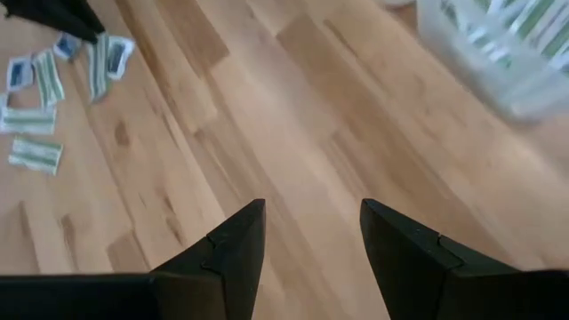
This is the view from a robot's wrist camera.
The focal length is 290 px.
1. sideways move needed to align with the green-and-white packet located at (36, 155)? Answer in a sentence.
Compared with the fingertips, the green-and-white packet located at (36, 155) sits off to the side by 324 mm left.
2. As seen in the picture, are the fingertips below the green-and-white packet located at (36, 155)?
Yes.
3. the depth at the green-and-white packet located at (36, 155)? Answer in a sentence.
The image puts the green-and-white packet located at (36, 155) at a depth of 352 mm.
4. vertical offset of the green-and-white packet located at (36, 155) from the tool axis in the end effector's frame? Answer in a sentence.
The up/down move of the end effector in its own frame that lines it up with the green-and-white packet located at (36, 155) is 63 mm down.
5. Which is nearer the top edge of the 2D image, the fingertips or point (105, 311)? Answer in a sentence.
The fingertips are closer to the top edge than point (105, 311).
